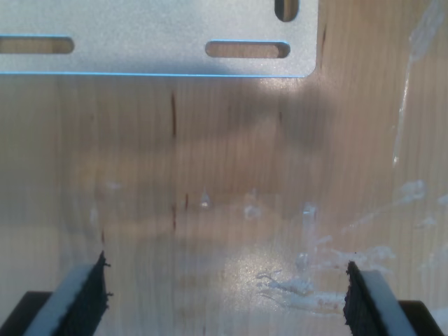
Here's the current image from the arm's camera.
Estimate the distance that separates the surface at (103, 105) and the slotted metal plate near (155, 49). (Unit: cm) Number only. 2.7
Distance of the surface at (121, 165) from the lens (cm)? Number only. 15.5
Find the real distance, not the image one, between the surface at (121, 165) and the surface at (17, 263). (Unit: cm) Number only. 5.3
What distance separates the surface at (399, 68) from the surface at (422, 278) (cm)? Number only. 8.9
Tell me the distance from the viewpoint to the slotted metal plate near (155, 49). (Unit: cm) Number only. 14.2
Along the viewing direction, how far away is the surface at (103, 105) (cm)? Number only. 14.9
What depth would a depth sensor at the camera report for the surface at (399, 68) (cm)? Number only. 16.0
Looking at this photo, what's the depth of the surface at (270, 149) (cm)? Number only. 16.1
